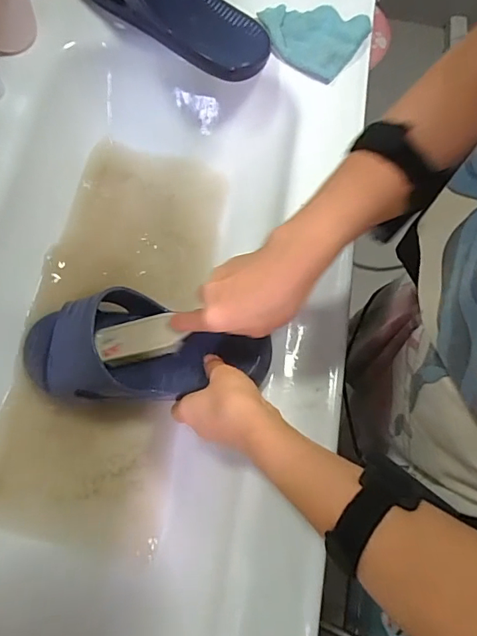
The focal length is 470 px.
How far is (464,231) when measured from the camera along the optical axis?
32.2cm

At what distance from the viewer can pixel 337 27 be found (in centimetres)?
55.4

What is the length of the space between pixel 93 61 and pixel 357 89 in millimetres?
331

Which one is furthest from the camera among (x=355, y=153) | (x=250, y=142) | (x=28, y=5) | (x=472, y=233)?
(x=250, y=142)

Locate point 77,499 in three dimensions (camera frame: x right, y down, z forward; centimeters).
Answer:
(-17.2, 19.0, 49.7)

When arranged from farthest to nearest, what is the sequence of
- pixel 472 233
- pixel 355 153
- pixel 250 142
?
pixel 250 142 → pixel 355 153 → pixel 472 233

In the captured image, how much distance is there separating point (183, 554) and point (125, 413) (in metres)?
0.155

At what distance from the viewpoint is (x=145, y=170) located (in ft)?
2.020

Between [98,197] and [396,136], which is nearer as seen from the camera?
[396,136]

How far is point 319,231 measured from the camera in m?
0.349

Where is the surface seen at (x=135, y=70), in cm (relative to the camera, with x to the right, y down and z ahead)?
(-13.4, -32.0, 56.4)

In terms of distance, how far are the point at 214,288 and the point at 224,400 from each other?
9.2cm

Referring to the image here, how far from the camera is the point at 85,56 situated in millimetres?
541

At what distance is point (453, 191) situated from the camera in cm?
33.0

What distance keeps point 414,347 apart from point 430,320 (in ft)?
0.320

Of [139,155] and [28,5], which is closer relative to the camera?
[28,5]

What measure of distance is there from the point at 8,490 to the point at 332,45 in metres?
0.627

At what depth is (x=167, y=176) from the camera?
61.6cm

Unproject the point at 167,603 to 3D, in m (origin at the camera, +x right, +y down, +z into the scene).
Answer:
(-0.064, 0.244, 0.422)

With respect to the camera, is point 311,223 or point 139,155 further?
point 139,155

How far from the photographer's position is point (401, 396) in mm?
486

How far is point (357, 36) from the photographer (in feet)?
1.829

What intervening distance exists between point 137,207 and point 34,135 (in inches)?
6.21
